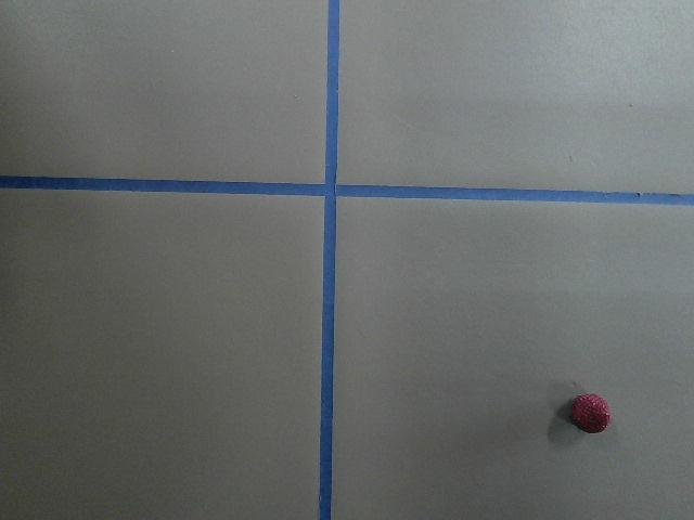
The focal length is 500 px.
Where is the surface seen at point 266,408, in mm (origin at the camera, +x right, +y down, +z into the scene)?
(-66, 118, 407)

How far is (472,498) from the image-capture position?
413 mm

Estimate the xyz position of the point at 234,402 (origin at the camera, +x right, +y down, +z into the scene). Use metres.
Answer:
(-0.091, 0.112, 0.406)

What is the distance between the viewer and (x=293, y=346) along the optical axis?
411 millimetres

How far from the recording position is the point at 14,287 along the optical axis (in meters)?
0.401

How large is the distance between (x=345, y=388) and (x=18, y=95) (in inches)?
14.06

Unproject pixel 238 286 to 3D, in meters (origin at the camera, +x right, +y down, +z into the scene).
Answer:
(-0.089, 0.019, 0.411)

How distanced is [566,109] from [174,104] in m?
0.331

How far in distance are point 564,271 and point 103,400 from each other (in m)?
0.392

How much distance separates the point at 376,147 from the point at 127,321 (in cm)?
24.7

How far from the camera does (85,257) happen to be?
1.329 ft

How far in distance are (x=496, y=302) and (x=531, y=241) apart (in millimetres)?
61

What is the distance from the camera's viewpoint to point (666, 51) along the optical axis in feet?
1.442

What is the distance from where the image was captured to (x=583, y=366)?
1.388 ft

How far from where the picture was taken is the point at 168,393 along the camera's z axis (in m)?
0.404

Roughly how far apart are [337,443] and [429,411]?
8.0cm

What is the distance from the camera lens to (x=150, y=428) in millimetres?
402

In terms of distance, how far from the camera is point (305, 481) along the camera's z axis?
40.6 centimetres
